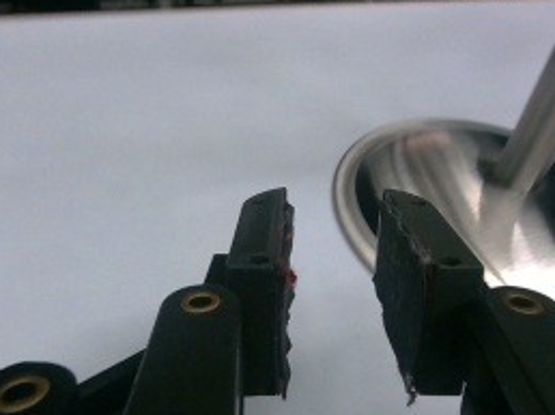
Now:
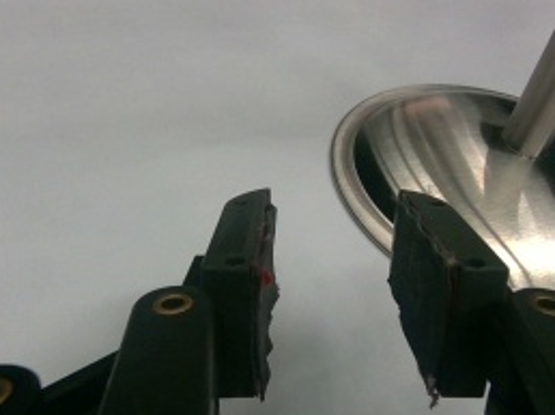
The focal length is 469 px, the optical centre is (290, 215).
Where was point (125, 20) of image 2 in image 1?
[140, 57]
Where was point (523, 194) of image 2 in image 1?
[515, 228]
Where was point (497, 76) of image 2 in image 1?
[495, 110]
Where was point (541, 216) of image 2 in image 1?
[532, 248]
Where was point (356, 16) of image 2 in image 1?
[358, 51]
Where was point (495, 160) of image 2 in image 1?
[488, 195]
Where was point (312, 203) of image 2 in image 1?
[316, 236]
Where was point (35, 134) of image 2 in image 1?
[57, 169]
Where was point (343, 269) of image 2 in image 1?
[344, 300]
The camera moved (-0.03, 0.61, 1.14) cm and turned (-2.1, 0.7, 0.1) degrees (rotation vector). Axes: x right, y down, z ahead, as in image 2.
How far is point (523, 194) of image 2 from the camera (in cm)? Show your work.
In image 1: (515, 228)
Lens distortion: small
Corrected for the turn = (515, 228) rotated by (2.1, -0.7, -0.1) degrees = (508, 210)
Shift in y = 210 - 194 = 16 px
Pixels from centre = 210 - 215 = -5 px
Depth = (focal length · move down - pixels from centre · move ahead) / shift = (469 · 0.61 - (-5) · 1.14) / 16 = (286.09 - (-5.7)) / 16 = 291.79 / 16 = 18.2 cm
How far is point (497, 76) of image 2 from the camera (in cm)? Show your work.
In image 1: (495, 110)
Lens distortion: small
Corrected for the turn = (495, 110) rotated by (2.1, -0.7, -0.1) degrees = (490, 92)
Shift in y = 92 - 76 = 16 px
Pixels from centre = 92 - 215 = -123 px
Depth = (focal length · move down - pixels from centre · move ahead) / shift = (469 · 0.61 - (-123) · 1.14) / 16 = (286.09 - (-140.22)) / 16 = 426.31 / 16 = 26.6 cm
